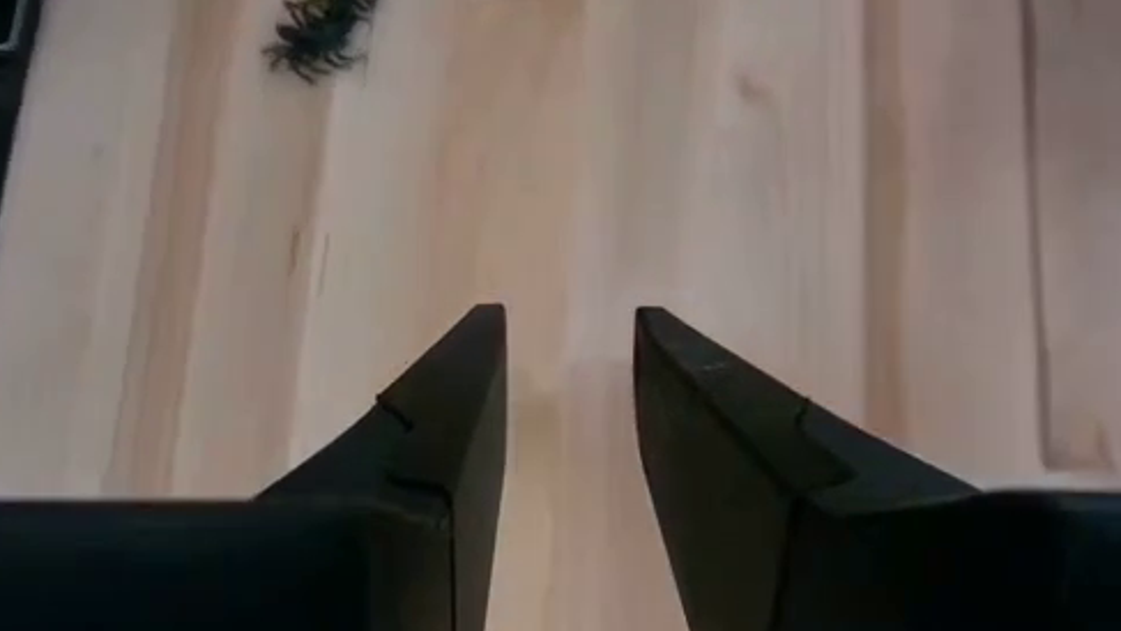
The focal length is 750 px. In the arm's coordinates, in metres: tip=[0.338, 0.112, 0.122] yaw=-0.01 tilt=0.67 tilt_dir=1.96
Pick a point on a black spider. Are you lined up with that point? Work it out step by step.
Black spider: pixel (330, 10)
Going straight down, the gripper lands at: (668, 385)
Error right in the picture ~ -0.114 m
Error up in the picture ~ 0.134 m
Picture right, in the arm's axes = (cos(yaw), sin(yaw)) = (cos(-0.01), sin(-0.01)) = (1.000, -0.010)
Picture up, in the arm's axes = (-sin(yaw), cos(yaw)) = (0.010, 1.000)
Move = error right * picture right + error up * picture up = -0.114 * (1.000, -0.010) + 0.134 * (0.010, 1.000) = (-0.113, 0.135) m
Goal = tip + move = (0.338, 0.112) + (-0.113, 0.135) = (0.225, 0.247) m
Length of the move = sqrt((-0.113)**2 + 0.135**2) = 0.176 m
Lined up (within 0.02 m)? 0.176 >= 0.02, so no
